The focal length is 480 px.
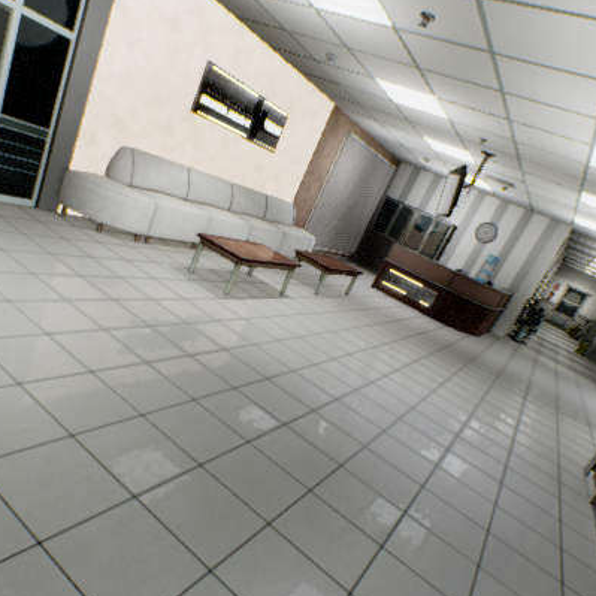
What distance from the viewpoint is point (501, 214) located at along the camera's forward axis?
14073mm

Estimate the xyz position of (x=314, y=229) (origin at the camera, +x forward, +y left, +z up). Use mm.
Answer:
(12417, -365, 1683)

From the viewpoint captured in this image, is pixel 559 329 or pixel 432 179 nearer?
pixel 432 179

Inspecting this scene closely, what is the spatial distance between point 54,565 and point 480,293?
35.8 ft

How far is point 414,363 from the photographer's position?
687cm

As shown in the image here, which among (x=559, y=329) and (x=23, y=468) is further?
(x=559, y=329)

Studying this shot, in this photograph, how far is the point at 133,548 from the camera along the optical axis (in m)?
1.86

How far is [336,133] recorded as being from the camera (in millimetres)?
11377

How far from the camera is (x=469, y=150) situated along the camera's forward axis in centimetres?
936

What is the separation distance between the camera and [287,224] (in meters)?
10.8

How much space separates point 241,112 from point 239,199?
1.47 meters

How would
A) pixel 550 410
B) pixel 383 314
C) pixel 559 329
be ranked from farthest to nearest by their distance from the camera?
pixel 559 329 > pixel 383 314 > pixel 550 410

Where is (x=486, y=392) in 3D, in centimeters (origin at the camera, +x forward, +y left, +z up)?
(713, -270, -140)

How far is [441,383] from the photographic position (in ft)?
21.4

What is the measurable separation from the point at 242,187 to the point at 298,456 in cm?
680

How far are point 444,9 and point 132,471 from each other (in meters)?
4.34

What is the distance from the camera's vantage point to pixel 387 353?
22.2 ft

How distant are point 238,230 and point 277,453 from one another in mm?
5692

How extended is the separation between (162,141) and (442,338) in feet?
20.9

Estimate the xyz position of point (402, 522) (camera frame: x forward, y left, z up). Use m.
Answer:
(2.96, -0.65, -1.42)

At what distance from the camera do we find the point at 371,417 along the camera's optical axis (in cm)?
433

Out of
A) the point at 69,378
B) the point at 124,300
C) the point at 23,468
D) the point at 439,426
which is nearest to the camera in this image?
the point at 23,468

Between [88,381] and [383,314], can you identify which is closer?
[88,381]
